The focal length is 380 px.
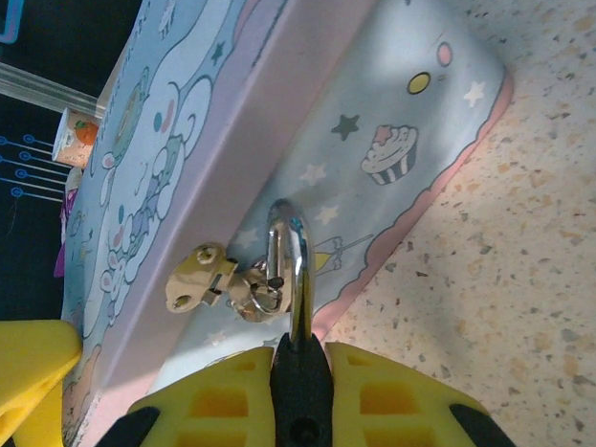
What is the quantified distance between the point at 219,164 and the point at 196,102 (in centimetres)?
2.1

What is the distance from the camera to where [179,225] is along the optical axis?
82mm

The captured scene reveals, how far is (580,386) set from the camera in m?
0.081

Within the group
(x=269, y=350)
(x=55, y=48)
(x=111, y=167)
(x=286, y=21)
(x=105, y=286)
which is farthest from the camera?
(x=55, y=48)

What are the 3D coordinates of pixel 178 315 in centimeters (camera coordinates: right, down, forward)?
(-3.2, 2.5, 10.0)

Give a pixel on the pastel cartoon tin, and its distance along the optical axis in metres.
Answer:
[195, 138], 0.083 metres

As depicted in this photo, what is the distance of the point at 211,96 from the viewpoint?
0.080 m

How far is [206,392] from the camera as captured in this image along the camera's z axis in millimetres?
71

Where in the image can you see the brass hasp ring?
[245,287]

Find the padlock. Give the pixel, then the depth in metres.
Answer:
(300, 391), 0.073 metres

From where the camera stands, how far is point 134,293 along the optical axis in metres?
0.095

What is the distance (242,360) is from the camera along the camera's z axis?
8.3 centimetres

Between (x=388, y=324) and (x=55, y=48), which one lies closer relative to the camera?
(x=388, y=324)

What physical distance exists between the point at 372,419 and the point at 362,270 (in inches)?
2.68

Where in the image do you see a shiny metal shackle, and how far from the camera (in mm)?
(294, 245), 82 mm

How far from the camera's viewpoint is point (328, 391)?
0.074m

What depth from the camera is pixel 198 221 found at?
0.084 metres

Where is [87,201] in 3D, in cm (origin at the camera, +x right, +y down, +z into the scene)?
(-9.5, -1.0, 16.7)

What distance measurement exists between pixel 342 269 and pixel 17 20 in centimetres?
76.0

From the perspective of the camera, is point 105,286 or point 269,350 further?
point 105,286

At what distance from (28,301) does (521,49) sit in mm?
755
